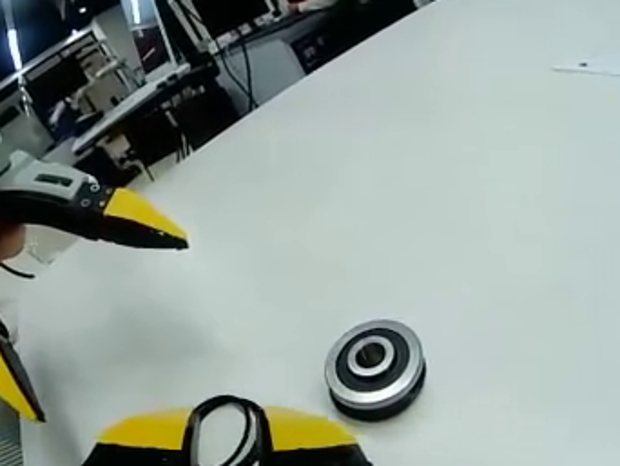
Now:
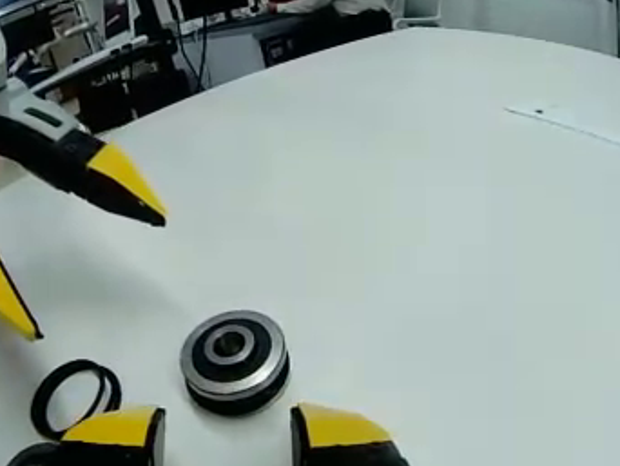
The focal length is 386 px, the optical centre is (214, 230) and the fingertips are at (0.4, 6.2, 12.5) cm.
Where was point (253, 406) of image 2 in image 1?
[396, 410]
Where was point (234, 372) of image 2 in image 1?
[378, 381]
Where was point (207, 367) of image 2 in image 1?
[351, 379]
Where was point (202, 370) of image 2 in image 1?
[346, 382]
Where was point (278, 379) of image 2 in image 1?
[417, 384]
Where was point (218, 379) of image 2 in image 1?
[363, 390]
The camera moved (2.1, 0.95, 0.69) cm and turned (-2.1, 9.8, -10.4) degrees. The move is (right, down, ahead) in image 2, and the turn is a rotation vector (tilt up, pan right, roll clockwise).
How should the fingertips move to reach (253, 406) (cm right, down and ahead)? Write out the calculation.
Same point in image 1: (396, 410)
Lens distortion: too large to triangulate
Depth ≈ 13.2 cm
Right of the camera ≈ 1.4 cm
Down from the camera ≈ 6.5 cm
From the fingertips = (right, down, depth) - fingertips = (1.4, 6.5, 13.2) - (0.4, 6.2, 12.5) = (1.0, 0.3, 0.7) cm
Between the fingers? maybe
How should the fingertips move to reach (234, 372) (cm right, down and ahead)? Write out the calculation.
Same point in image 1: (378, 381)
Lens distortion: too large to triangulate
Depth ≈ 13.4 cm
Right of the camera ≈ 0.7 cm
Down from the camera ≈ 5.2 cm
From the fingertips = (right, down, depth) - fingertips = (0.7, 5.2, 13.4) - (0.4, 6.2, 12.5) = (0.3, -1.0, 0.9) cm
Between the fingers? maybe
